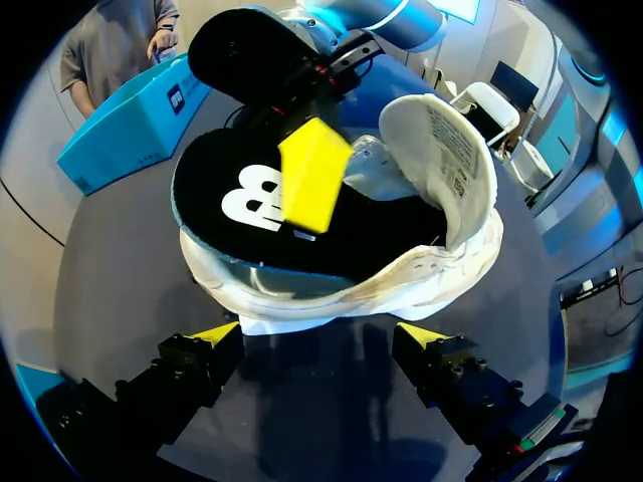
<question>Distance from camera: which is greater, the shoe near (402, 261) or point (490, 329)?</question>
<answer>point (490, 329)</answer>
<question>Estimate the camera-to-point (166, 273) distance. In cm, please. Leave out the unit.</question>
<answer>19.3</answer>
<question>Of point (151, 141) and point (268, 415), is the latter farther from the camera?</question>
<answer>No</answer>
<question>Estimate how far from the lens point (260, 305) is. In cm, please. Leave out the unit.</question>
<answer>10.1</answer>
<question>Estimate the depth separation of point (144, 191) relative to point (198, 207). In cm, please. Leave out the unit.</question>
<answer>18.7</answer>
